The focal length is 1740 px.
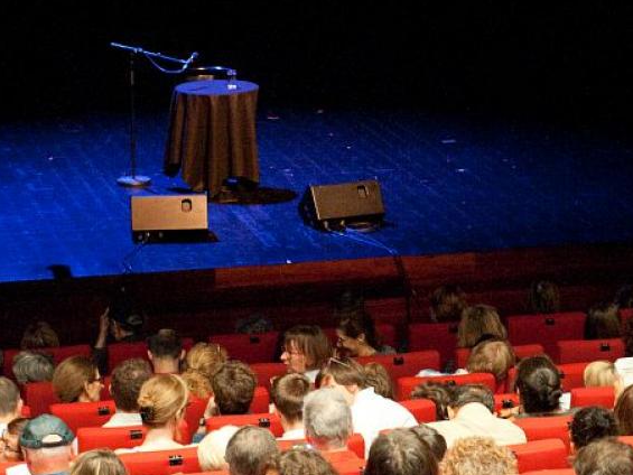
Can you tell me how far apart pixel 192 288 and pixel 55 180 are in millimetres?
3645

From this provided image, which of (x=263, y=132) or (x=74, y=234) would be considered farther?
(x=263, y=132)

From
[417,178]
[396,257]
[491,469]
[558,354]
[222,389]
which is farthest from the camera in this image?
[417,178]

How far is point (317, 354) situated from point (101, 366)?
2.15 m

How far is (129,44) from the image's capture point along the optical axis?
20263 millimetres

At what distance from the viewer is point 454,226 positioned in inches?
568

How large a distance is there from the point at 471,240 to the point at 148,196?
105 inches

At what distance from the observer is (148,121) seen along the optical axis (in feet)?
62.0

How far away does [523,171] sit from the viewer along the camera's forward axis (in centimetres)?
1636

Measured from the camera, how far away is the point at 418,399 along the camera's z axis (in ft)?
27.2

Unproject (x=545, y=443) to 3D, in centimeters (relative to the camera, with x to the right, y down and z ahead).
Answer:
(92, 83, 694)

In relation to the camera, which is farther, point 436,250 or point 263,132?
point 263,132

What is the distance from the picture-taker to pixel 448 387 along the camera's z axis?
8300 mm

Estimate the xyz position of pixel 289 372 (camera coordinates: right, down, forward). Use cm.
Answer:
(-13, 67, 869)

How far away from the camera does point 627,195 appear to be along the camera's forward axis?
15404 mm

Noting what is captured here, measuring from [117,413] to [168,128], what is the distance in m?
8.91

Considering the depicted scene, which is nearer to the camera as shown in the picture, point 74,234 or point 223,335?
point 223,335

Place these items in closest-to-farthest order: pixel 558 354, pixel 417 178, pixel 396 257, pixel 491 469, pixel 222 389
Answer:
pixel 491 469
pixel 222 389
pixel 558 354
pixel 396 257
pixel 417 178

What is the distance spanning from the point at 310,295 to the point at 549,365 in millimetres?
5440

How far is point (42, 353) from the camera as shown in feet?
32.9

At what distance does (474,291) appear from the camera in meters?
13.3

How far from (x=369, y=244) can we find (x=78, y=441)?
20.1ft

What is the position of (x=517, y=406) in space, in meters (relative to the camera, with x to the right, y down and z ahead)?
(0.97, 0.82, 8.36)
